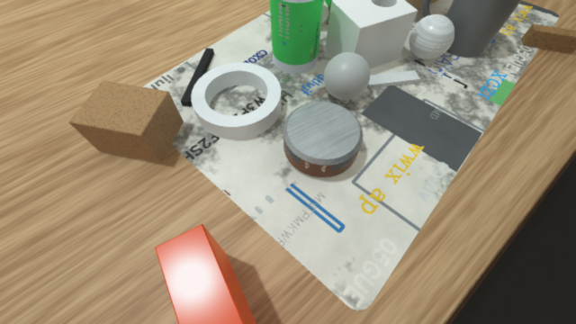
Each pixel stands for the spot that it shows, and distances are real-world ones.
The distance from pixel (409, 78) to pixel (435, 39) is 5.7 cm.
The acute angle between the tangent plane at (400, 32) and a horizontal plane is 90 degrees.
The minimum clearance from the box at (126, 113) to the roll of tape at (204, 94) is 1.7 cm.
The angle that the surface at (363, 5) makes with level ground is 0 degrees.
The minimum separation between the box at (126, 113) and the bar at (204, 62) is 2.4 cm.
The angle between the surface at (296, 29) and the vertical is 0 degrees.
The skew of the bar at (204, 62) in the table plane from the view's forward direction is 8 degrees.
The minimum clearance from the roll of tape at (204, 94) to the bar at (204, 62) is 0.7 cm.
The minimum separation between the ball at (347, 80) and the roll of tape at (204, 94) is 5.5 cm.
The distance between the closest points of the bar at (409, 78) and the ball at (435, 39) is 2.4 cm.
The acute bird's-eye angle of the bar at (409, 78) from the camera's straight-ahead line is 80 degrees.
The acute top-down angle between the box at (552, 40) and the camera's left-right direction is 17 degrees.
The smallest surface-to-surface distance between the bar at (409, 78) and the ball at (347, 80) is 1.5 cm.
